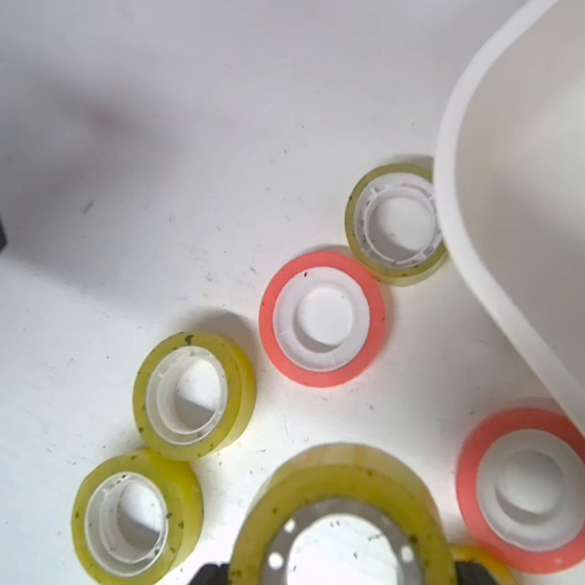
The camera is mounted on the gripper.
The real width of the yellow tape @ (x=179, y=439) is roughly 4.8 centimeters.
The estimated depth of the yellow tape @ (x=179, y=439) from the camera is 18.4 centimeters.
